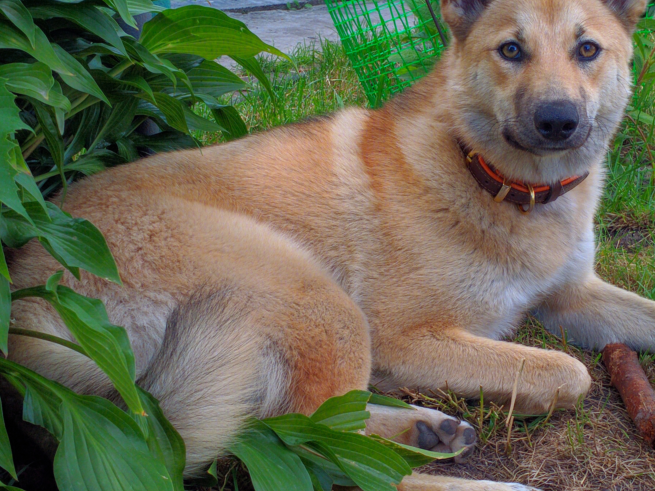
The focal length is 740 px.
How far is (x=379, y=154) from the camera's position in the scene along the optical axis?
2570 millimetres

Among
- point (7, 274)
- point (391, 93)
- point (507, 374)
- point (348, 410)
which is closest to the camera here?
point (7, 274)

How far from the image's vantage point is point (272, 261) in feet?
7.02

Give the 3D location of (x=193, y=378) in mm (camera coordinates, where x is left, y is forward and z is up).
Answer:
(321, 1849, -321)

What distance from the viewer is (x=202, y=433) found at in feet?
5.88

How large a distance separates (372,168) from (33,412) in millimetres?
1357

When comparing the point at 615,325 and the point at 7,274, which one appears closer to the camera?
the point at 7,274

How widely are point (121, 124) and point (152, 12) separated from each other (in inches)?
15.4

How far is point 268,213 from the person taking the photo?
244cm

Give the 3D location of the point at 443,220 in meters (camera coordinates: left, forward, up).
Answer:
(-0.38, 2.40, 0.08)

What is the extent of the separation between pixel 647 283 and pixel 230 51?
5.76ft

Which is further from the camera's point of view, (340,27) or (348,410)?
(340,27)

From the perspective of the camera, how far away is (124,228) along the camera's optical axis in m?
2.10

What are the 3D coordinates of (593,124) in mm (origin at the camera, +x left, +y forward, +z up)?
(-856, 2321, 390)

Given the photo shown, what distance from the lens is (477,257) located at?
2.37m

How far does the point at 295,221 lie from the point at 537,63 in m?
0.93

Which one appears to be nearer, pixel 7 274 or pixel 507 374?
pixel 7 274

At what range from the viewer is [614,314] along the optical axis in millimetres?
2520

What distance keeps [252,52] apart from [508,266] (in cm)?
106

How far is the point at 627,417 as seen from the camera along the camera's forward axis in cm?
214

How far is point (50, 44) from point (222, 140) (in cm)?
159

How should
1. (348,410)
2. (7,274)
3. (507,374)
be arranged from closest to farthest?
(7,274), (348,410), (507,374)

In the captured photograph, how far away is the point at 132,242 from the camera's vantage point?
207 cm
